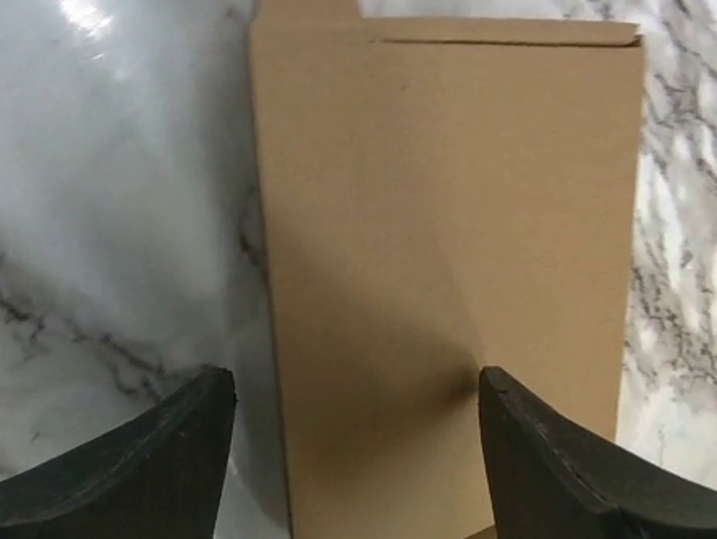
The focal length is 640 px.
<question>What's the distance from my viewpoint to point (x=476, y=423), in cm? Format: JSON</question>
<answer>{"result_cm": 15.6}</answer>
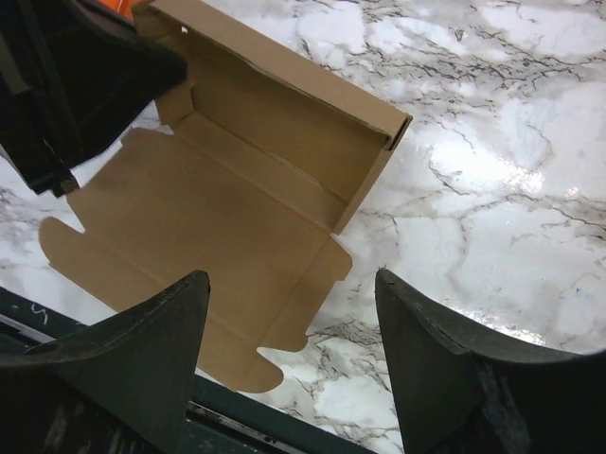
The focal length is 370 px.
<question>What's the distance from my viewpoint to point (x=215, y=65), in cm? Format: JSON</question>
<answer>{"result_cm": 20.8}</answer>
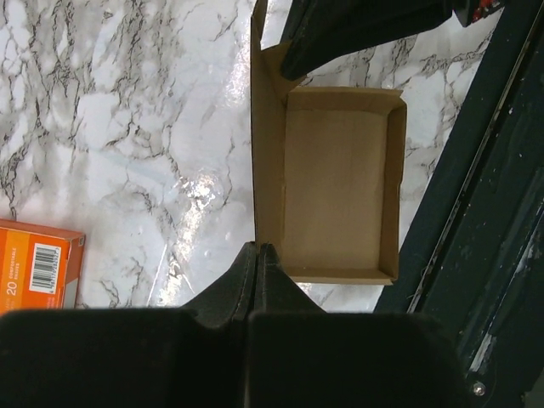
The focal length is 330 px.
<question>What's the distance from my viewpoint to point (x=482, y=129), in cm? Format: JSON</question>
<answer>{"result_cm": 26.5}</answer>
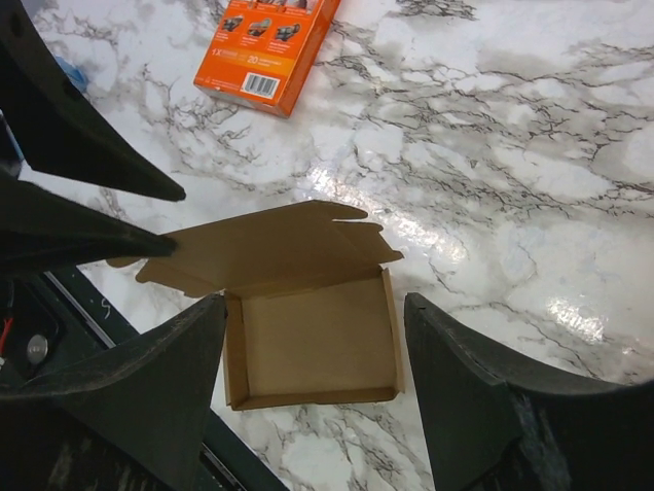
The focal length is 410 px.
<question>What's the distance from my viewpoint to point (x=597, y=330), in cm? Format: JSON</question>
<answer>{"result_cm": 24.3}</answer>
